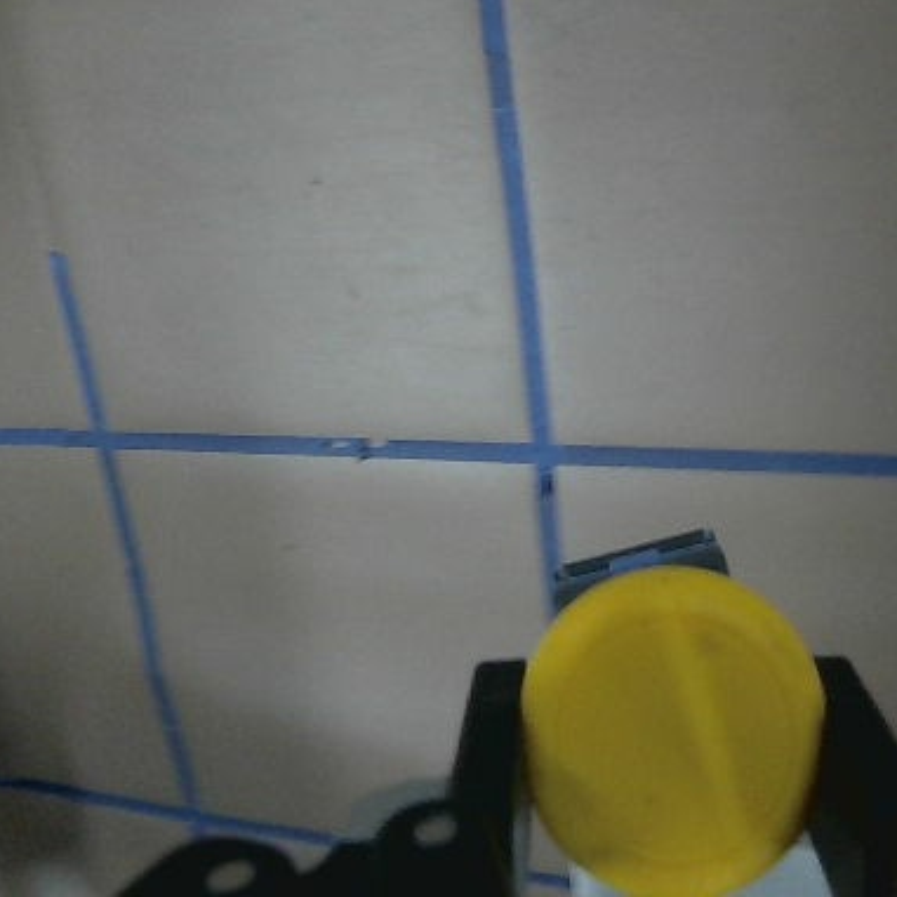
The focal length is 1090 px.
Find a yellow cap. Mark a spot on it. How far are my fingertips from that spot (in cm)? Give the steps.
Where the fingertips would meet: pixel (662, 729), depth ~ 16.0 cm
Yellow cap: pixel (674, 690), depth ~ 13.8 cm
Ahead = object depth - fingertip depth = 13.8 - 16.0 = -2.2 cm
Right of the fingertips ~ 0.0 cm
Down from the fingertips ~ -1.3 cm
Straight-line distance = sqrt(ahead**2 + right**2 + down**2) = sqrt((-2.2)**2 + 0.0**2 + (-1.3)**2) = 2.6 cm
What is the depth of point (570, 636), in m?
0.142
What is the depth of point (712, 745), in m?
0.136
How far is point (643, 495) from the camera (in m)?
0.494
